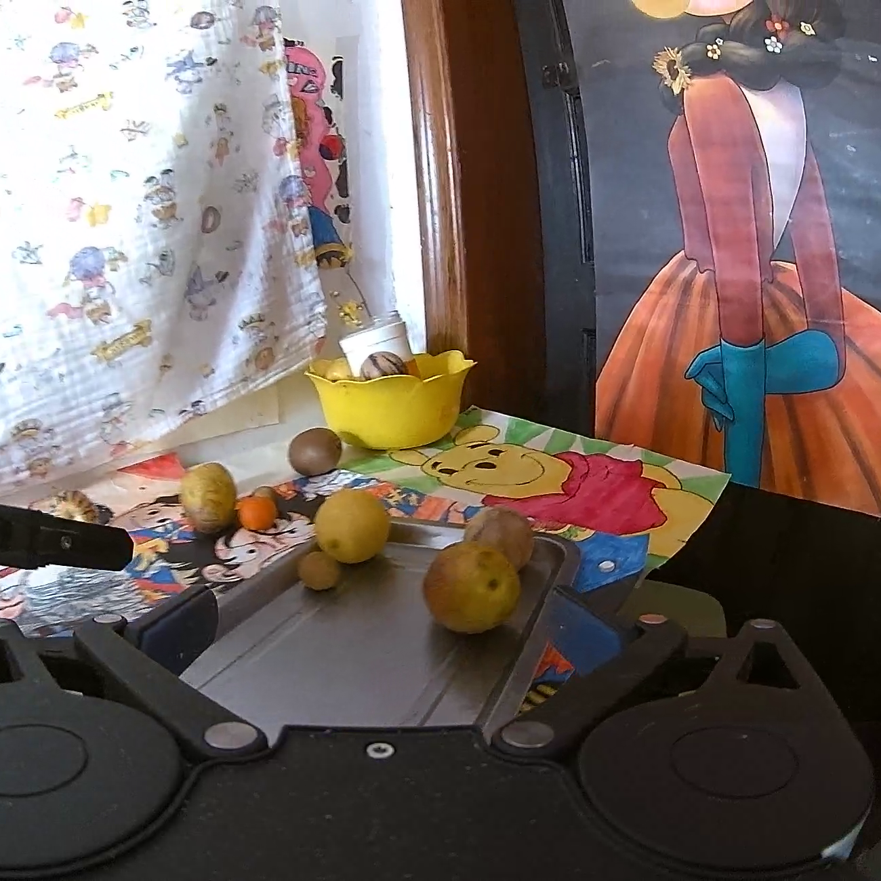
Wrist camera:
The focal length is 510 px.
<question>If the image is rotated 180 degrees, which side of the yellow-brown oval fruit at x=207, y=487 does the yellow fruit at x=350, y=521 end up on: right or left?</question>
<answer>left</answer>
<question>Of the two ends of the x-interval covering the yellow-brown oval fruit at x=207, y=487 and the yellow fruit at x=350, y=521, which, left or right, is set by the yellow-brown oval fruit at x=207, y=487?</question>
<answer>left</answer>
